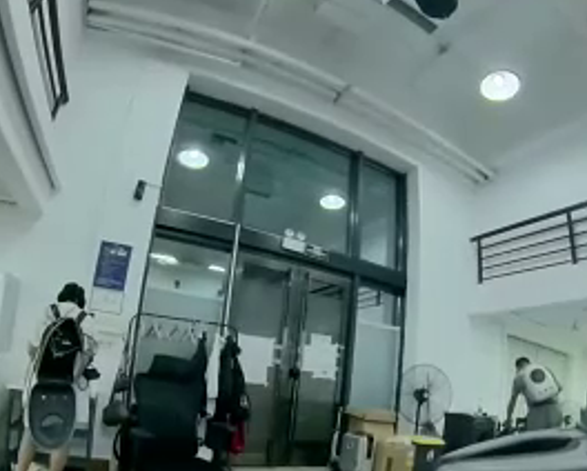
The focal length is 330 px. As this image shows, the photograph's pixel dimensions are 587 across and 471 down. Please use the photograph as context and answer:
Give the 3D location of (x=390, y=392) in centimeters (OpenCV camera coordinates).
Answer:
(129.9, 195.1, 395.0)

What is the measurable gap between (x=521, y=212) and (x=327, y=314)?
129.17 inches

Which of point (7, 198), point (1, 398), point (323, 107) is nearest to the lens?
point (1, 398)

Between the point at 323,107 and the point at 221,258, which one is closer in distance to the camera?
the point at 221,258

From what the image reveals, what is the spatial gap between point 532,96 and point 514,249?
6.948ft

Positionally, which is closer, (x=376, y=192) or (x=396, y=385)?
(x=396, y=385)

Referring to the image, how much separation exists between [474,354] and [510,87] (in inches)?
142.74

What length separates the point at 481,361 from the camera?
14.802 feet

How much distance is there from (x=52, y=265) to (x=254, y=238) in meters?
2.06

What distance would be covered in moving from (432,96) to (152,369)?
16.053ft

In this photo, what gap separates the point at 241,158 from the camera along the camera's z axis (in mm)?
4177

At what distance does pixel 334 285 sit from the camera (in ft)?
13.51

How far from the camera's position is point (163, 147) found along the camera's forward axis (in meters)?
3.48

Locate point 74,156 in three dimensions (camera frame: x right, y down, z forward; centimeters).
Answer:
(-207.8, -88.7, 301.6)

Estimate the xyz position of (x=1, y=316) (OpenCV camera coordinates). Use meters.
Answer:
(-2.222, 0.464, 1.989)

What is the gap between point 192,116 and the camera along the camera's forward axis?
410.6 cm

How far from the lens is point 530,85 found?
4130 mm

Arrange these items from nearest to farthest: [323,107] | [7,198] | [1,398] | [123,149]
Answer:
[1,398] → [7,198] → [123,149] → [323,107]

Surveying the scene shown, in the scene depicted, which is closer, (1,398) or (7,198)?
(1,398)

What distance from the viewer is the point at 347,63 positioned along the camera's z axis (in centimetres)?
445.4

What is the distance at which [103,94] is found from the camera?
11.102 feet

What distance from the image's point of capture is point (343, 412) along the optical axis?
340.3 cm

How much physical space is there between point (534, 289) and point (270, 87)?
420.4cm
